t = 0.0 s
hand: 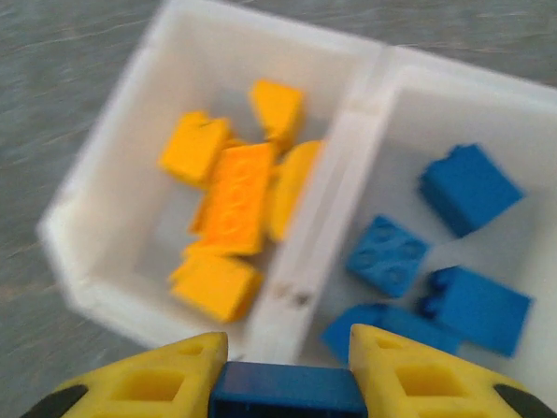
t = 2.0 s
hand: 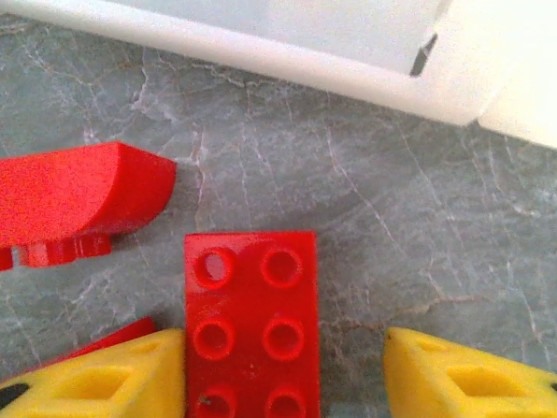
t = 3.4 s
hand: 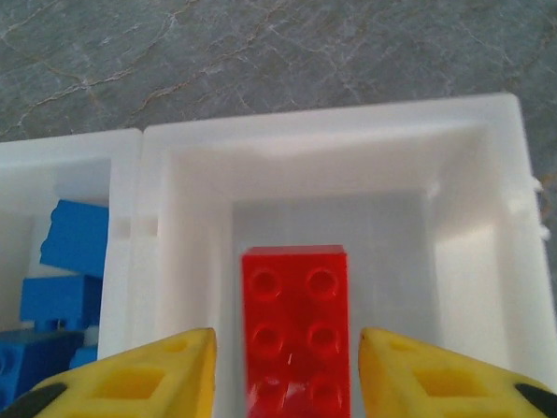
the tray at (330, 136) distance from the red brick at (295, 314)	2.2 inches
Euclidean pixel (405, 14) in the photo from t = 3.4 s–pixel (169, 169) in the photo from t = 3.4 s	6.6 inches
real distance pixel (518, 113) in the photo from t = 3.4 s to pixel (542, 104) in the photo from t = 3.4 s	4.0 inches
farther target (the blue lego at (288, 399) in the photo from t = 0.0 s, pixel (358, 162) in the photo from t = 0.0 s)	Pixel (358, 162) in the photo from t = 0.0 s
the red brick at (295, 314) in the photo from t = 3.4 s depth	4.0 inches
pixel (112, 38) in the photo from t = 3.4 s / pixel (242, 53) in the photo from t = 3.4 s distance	3.5 inches
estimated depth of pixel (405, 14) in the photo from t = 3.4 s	8.1 inches
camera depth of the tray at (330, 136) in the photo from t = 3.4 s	4.5 inches
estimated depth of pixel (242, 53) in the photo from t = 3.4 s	8.6 inches
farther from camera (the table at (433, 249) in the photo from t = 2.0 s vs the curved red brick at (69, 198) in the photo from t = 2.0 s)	The table
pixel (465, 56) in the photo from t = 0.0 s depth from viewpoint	9.7 inches
